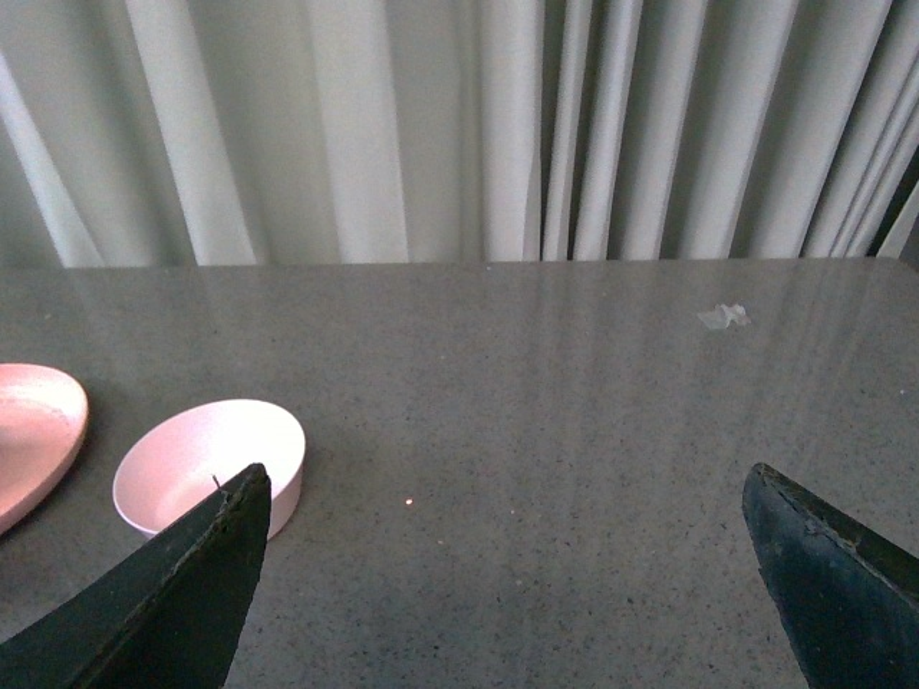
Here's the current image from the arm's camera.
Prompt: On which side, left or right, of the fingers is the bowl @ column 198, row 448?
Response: left

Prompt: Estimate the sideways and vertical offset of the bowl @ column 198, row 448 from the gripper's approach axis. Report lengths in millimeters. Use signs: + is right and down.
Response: [-197, 197]

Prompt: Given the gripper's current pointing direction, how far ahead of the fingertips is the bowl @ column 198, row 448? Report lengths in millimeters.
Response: 244

